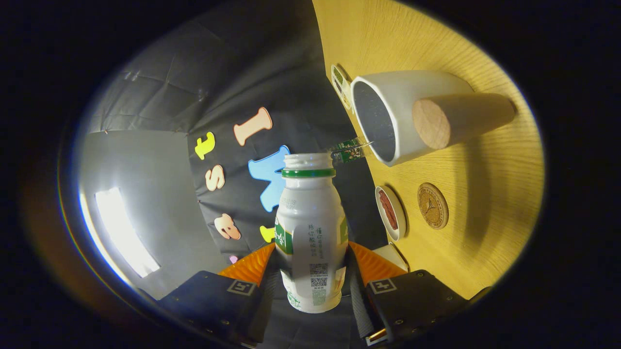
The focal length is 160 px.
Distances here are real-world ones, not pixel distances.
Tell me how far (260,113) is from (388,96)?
35.01 inches

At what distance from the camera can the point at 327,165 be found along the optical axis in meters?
0.103

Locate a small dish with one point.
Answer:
(389, 212)

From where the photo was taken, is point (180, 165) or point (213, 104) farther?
point (180, 165)

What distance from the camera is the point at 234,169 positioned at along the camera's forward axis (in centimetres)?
88.3

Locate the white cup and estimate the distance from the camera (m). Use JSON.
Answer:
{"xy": [402, 114], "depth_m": 0.082}

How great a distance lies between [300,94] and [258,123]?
0.985 ft

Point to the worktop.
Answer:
(485,203)

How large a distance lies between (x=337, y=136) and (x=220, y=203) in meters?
0.886

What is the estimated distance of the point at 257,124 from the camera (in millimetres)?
816

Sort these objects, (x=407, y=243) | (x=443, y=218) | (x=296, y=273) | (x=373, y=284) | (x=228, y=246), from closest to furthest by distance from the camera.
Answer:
(x=373, y=284)
(x=296, y=273)
(x=443, y=218)
(x=407, y=243)
(x=228, y=246)

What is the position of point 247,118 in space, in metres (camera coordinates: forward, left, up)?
(0.823, 0.409, 0.428)

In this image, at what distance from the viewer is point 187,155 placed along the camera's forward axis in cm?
97.8

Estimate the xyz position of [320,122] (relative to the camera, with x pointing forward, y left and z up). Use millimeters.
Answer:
(746, -22, 335)

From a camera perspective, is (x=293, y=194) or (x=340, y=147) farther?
(x=340, y=147)

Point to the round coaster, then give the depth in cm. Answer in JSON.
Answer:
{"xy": [432, 205], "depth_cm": 19.3}

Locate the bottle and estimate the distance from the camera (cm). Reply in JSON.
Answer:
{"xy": [311, 232], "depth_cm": 9.5}

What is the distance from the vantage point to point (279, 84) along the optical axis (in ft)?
2.383

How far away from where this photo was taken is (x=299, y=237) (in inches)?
3.77

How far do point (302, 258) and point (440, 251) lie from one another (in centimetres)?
24.0

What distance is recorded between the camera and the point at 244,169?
86.7 centimetres

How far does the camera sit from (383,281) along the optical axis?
6.3 cm
